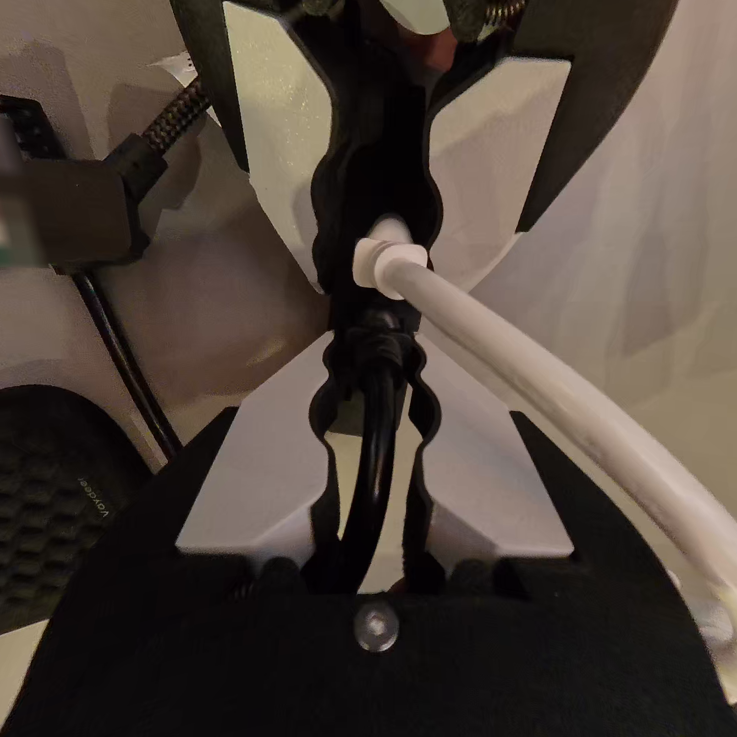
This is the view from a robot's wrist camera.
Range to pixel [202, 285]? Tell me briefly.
The picture puts pixel [202, 285] at a depth of 6.9 inches.
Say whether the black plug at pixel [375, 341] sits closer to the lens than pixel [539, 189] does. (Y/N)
N
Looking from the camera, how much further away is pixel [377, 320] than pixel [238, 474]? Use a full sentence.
Subtracting the depth of pixel [238, 474] from that of pixel [377, 320] gives 2.0 inches.
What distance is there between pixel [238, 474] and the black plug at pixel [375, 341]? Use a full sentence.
The segment joining pixel [238, 474] and the black plug at pixel [375, 341] has a length of 2.3 inches.
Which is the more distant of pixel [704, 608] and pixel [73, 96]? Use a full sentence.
In this photo, of pixel [704, 608] and pixel [73, 96], the more distant one is pixel [704, 608].
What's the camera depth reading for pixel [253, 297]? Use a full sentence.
The estimated depth of pixel [253, 297] from the camera is 7.0 inches.
